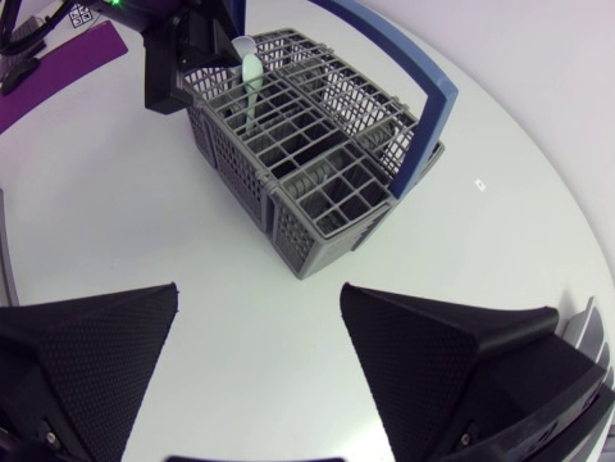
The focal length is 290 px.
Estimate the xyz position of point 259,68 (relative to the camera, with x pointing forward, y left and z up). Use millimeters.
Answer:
(227, 39, 144)

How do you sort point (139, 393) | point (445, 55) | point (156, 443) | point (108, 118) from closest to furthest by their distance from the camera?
point (139, 393), point (156, 443), point (108, 118), point (445, 55)

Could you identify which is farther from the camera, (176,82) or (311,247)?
(311,247)

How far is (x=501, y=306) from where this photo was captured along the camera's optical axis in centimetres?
30.8

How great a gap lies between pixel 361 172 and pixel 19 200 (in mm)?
452

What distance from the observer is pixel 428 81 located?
12.4 cm

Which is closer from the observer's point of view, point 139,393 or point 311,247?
point 139,393

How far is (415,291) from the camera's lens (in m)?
0.30

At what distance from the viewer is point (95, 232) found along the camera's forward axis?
10.66 inches

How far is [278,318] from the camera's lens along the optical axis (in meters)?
0.27

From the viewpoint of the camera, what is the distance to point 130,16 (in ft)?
0.34

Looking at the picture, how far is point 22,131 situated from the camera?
1.005 feet

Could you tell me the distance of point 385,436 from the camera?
0.775 ft

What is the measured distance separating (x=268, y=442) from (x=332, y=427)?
6.2cm

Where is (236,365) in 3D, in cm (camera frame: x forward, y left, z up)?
(24.7, 6.3, -12.7)

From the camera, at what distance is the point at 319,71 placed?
0.816 ft

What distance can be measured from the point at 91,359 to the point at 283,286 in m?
0.24

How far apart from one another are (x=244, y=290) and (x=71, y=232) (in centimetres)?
22.6

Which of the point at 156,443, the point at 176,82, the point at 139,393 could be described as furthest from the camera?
the point at 156,443

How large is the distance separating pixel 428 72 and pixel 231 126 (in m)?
0.15

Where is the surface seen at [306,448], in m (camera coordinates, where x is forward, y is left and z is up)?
(0.224, -0.009, -0.209)

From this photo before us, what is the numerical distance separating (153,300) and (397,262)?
10.83 inches

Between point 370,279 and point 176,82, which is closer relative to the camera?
point 176,82
